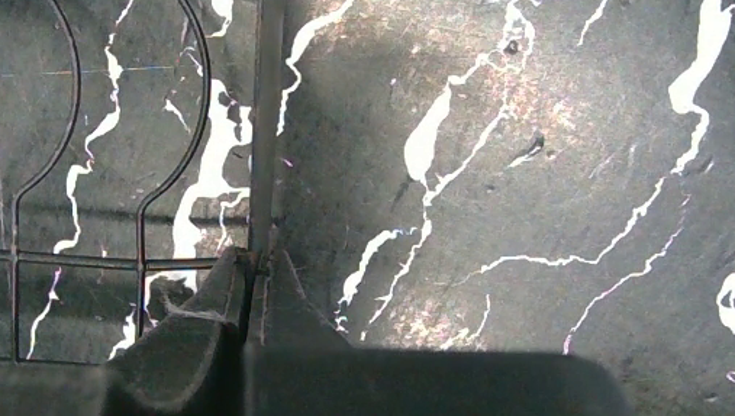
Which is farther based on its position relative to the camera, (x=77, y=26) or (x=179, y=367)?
(x=77, y=26)

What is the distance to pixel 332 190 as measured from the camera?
18.4 centimetres

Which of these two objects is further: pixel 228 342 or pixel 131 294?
pixel 131 294

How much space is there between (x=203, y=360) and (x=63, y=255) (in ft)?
0.42

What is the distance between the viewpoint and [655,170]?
0.18 meters

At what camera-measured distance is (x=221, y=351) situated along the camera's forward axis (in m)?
0.08

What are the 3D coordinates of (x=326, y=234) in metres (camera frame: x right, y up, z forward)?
(-0.013, -0.008, 0.187)

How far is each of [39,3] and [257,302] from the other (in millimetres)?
122

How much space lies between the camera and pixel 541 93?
180 mm

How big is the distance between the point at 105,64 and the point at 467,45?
0.10 meters

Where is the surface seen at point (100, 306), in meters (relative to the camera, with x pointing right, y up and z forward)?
(-0.084, -0.031, 0.190)

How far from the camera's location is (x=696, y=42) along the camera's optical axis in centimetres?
17.8

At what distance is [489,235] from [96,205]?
0.12m

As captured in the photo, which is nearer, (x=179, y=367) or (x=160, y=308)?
(x=179, y=367)

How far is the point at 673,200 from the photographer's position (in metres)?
0.19

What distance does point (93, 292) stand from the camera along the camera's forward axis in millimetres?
189

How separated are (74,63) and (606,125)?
15.3cm

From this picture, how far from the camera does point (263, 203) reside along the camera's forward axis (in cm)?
18.4

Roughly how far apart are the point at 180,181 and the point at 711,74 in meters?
0.15

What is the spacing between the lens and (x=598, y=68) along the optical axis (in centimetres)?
17.9

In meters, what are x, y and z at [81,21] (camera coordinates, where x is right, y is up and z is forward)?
(-0.083, 0.054, 0.171)
